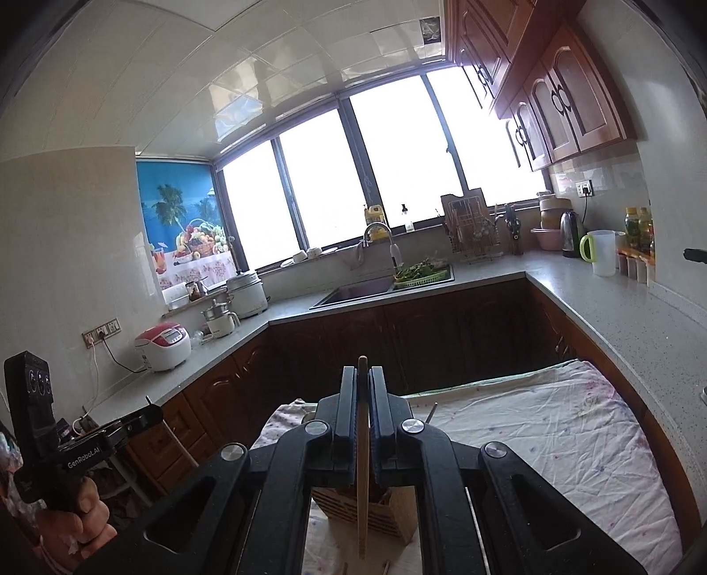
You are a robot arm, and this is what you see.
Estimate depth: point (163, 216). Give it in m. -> 1.56
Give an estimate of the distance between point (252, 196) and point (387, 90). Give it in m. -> 1.45
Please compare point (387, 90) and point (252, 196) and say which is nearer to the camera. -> point (387, 90)
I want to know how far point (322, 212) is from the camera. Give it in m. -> 2.05
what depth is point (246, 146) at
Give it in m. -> 1.98
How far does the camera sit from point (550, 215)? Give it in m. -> 1.16
